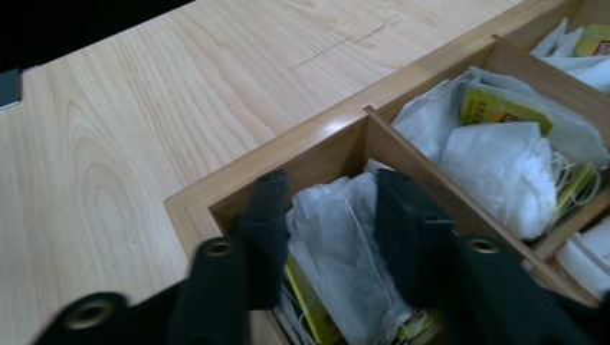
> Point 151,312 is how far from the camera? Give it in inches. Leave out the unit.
2.3
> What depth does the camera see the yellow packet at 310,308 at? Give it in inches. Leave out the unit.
3.8
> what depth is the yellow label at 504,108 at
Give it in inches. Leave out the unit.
4.8
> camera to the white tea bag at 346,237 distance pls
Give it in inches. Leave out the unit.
4.0
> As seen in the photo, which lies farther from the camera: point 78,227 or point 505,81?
point 78,227
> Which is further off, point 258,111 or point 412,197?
point 258,111
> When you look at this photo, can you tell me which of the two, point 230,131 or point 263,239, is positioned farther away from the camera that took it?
point 230,131
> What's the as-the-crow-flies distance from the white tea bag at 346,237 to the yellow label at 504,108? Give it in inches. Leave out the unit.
3.2
